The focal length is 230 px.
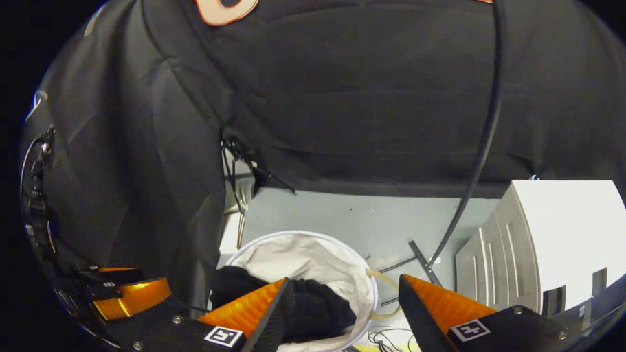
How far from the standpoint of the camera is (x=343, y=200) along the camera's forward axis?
122.1 centimetres

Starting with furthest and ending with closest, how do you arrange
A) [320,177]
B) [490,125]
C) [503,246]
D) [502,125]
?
1. [320,177]
2. [502,125]
3. [503,246]
4. [490,125]

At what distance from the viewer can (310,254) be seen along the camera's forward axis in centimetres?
61.9

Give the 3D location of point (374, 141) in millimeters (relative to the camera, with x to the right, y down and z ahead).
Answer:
(269, -177, 926)

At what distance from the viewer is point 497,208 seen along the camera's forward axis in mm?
465

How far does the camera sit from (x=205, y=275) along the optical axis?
97.0 centimetres

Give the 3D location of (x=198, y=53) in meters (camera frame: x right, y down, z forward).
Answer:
(-0.561, -0.649, 0.768)

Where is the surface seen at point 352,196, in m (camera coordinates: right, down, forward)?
(0.221, 0.132, 1.219)

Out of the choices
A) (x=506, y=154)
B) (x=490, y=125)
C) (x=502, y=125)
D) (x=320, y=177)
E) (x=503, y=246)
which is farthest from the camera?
(x=320, y=177)

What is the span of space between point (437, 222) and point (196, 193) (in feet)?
4.095

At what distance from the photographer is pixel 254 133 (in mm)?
1092

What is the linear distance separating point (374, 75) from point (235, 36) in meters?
0.593

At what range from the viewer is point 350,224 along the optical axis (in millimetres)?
1095

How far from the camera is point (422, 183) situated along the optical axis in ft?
3.452

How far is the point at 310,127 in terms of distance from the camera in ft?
3.175

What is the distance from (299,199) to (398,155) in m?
0.650

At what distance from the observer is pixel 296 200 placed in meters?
1.310

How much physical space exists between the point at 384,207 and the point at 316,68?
840mm

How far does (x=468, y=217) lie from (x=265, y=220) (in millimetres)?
1140

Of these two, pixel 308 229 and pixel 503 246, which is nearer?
pixel 503 246

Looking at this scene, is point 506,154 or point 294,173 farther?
point 294,173

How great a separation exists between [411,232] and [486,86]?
2.744ft

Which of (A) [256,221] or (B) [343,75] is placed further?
(A) [256,221]
